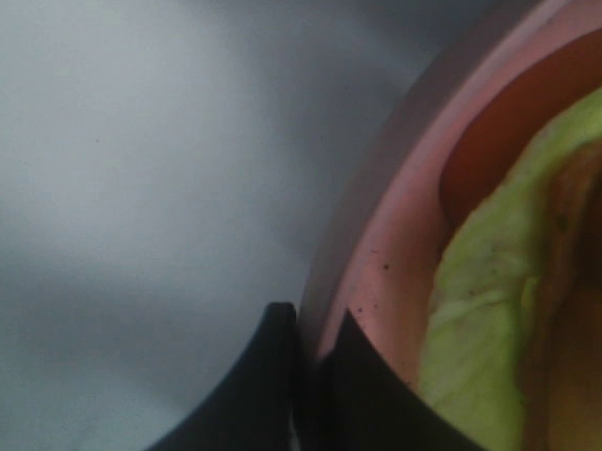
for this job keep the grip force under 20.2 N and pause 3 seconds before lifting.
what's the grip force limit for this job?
20.2 N

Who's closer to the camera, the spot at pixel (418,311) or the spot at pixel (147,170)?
The spot at pixel (418,311) is closest.

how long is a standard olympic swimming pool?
an olympic swimming pool is 50 metres long.

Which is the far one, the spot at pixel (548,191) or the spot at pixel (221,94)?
The farther one is the spot at pixel (221,94).

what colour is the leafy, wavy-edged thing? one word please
green

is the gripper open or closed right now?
closed on the rim

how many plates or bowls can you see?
there's just one.

